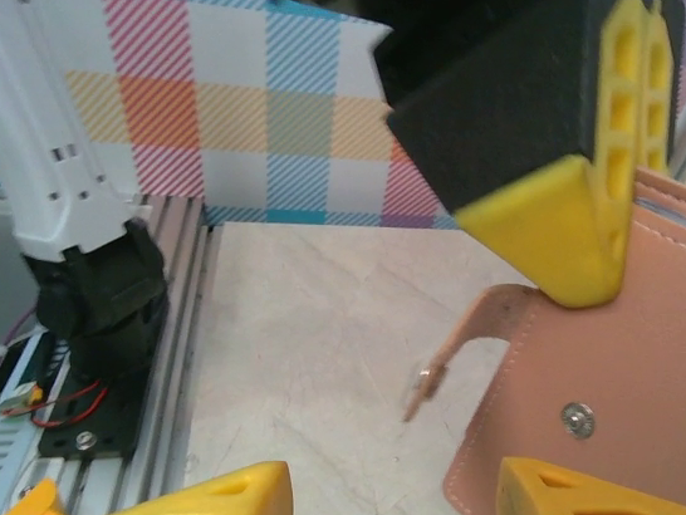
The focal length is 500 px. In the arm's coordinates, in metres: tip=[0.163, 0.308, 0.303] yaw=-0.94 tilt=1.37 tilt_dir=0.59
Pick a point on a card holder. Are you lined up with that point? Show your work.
Card holder: at (657, 391)
Going straight down, the gripper lands: below the image
Error right in the image ≈ 0.058 m
Error up in the image ≈ 0.023 m
Image right, in the arm's axes = (cos(yaw), sin(yaw)) = (cos(-0.94), sin(-0.94)) = (0.590, -0.808)
Image up, in the arm's axes = (-sin(yaw), cos(yaw)) = (0.808, 0.590)
Move = error right × image right + error up × image up = 0.058 × (0.590, -0.808) + 0.023 × (0.808, 0.590) = (0.053, -0.033) m
New position = tip + move = (0.163, 0.308) + (0.053, -0.033) = (0.216, 0.275) m
Distance to move = √(0.053² + (-0.033)²) = 0.062 m
Lined up (within 0.02 m)? 0.062 ≥ 0.02, so no
